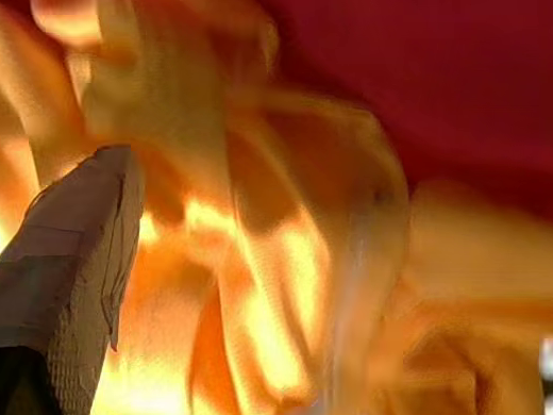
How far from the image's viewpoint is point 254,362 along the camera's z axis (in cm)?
14.8

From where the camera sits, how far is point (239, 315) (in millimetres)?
147

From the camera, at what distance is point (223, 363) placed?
15.0 centimetres

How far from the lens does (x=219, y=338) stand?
149mm
